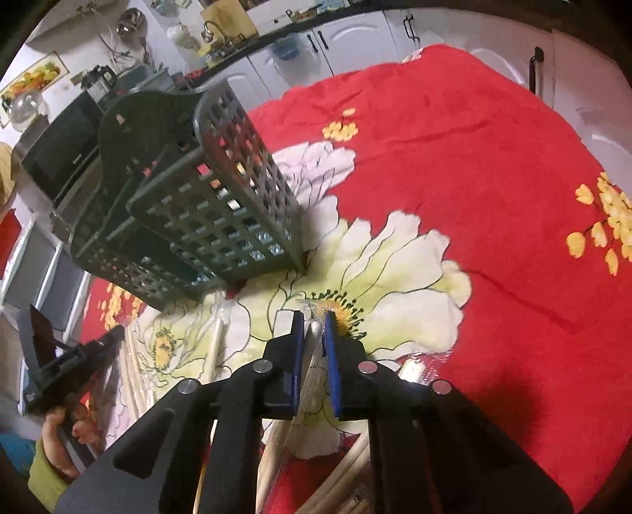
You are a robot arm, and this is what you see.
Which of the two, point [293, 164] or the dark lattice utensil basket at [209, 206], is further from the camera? point [293, 164]
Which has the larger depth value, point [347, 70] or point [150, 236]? point [347, 70]
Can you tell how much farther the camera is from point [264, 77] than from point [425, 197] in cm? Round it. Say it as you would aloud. ninety-nine centimetres
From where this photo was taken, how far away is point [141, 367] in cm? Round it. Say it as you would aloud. eighteen centimetres
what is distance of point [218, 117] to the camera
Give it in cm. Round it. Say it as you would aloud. ten centimetres
